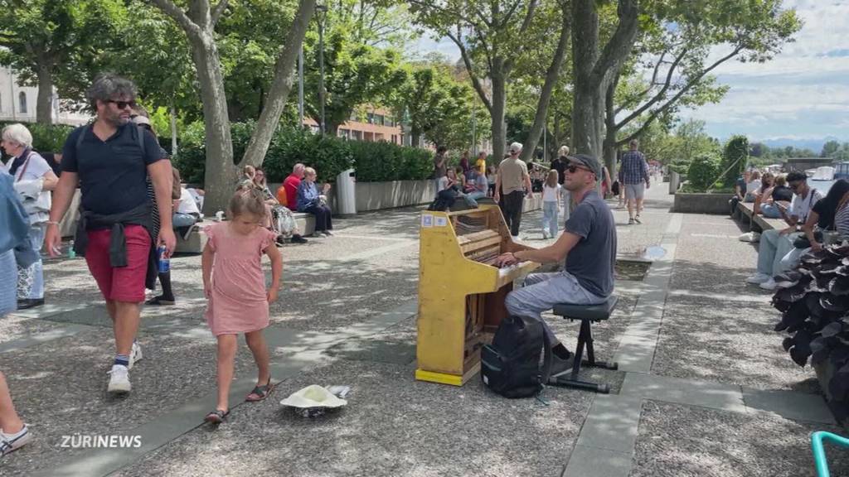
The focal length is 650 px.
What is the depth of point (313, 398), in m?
3.756
